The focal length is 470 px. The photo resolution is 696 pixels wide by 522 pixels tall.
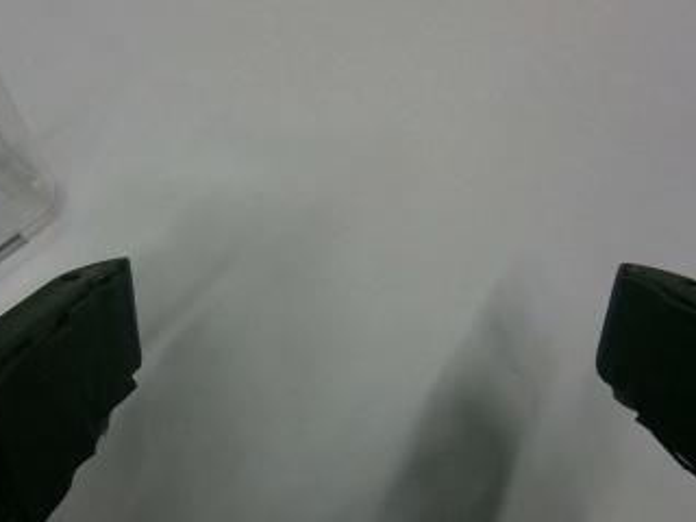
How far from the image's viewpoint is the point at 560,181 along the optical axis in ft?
0.510

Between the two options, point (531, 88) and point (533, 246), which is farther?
point (531, 88)

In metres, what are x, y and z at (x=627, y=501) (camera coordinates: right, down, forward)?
(0.064, 0.055, 0.111)

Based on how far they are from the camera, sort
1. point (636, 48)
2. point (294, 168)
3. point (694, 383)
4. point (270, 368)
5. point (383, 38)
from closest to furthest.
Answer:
point (694, 383), point (270, 368), point (294, 168), point (383, 38), point (636, 48)

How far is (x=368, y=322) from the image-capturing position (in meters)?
0.118

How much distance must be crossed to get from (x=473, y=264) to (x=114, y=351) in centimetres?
9.4

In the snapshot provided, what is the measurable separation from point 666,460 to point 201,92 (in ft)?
0.522

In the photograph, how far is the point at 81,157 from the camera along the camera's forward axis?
0.402 ft

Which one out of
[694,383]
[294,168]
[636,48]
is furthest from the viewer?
[636,48]

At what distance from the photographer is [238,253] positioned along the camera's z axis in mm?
119

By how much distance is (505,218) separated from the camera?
14.3cm

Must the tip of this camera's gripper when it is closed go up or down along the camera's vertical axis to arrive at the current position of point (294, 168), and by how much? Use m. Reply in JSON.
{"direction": "up", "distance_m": 0.034}

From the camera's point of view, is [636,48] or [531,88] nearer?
[531,88]

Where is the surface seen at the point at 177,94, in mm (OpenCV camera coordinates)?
(-52, -50, 140)

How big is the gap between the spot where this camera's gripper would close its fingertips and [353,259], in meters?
0.014

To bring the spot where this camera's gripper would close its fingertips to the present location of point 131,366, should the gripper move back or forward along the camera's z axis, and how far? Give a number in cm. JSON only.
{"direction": "back", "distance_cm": 3.4}

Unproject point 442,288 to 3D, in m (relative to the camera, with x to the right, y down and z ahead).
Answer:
(0.025, 0.007, 0.127)

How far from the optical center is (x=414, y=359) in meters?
0.116

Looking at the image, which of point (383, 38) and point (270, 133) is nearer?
point (270, 133)

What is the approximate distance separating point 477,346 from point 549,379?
0.020 meters

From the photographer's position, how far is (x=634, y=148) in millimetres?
171

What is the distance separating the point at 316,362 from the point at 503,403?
46 mm

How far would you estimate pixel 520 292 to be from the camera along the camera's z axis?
0.132 m

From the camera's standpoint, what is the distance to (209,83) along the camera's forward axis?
0.473 ft

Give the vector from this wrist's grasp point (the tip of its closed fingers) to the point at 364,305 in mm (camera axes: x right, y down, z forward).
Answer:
(0, 4, 6)

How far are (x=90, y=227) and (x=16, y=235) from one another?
0.054ft

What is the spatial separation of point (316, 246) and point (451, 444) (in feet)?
0.190
